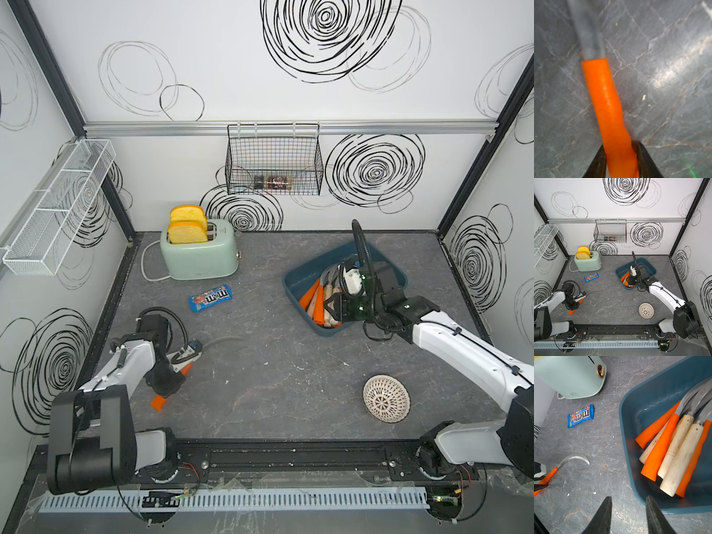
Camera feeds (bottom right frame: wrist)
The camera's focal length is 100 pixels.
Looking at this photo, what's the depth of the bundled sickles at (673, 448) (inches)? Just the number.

7.3

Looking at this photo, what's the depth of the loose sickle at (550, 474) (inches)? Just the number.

16.4

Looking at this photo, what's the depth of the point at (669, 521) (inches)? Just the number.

8.1

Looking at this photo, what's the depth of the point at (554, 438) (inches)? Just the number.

18.7

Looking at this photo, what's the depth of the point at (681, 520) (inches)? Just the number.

7.7

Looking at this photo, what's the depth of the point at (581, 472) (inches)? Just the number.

13.9

